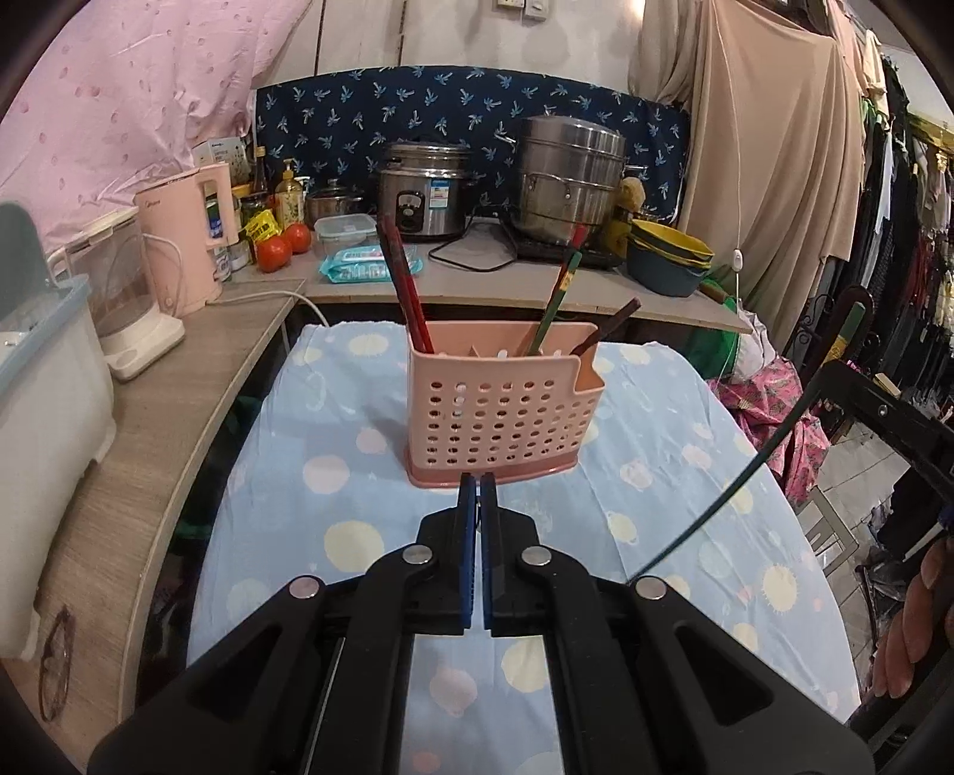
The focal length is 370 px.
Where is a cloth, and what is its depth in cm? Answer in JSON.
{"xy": [319, 496], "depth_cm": 31.7}
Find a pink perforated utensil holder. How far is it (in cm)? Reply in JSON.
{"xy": [485, 410], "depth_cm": 30.3}
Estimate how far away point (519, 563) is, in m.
0.08
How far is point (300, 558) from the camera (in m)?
0.27
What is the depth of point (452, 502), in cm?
33.7
